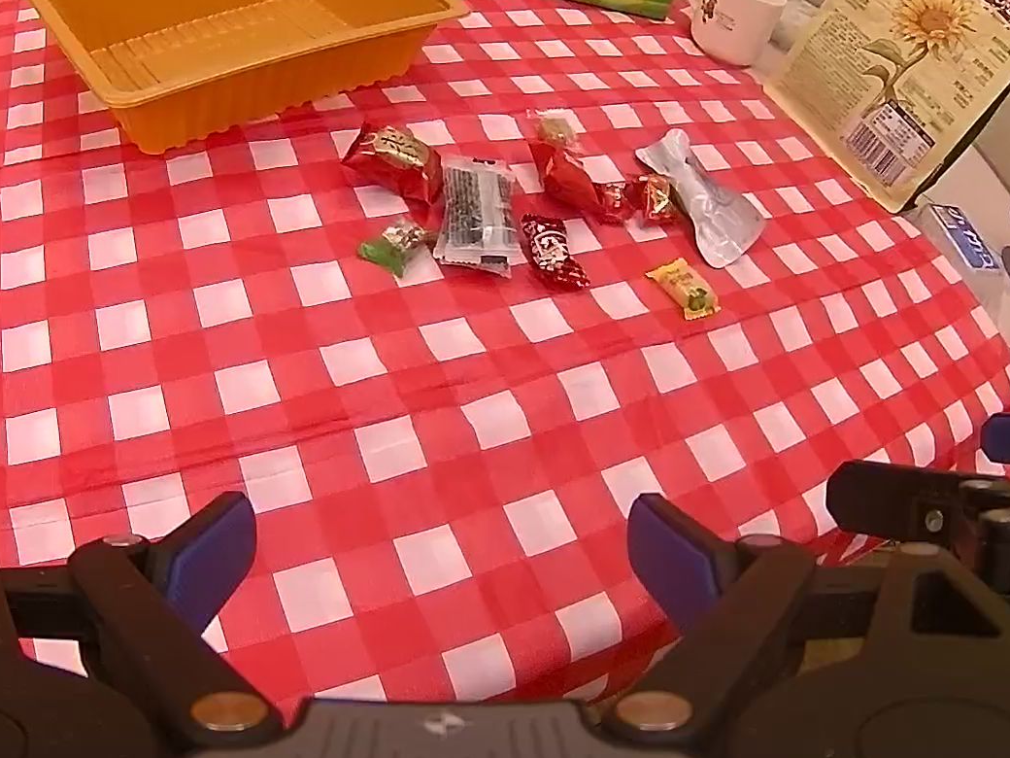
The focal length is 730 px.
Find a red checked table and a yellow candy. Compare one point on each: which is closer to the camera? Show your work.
Red checked table: pixel (266, 393), depth ≈ 34.1 cm
Yellow candy: pixel (682, 290), depth ≈ 42.2 cm
Compare the depths: 34.1 < 42.2
Answer: red checked table
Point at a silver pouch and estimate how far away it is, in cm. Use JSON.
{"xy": [705, 197], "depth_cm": 47.0}
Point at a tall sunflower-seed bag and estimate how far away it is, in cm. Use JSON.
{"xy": [924, 48], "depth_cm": 50.0}
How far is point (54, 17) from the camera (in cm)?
41.2
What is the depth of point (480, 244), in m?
0.41
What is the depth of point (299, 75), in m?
0.45
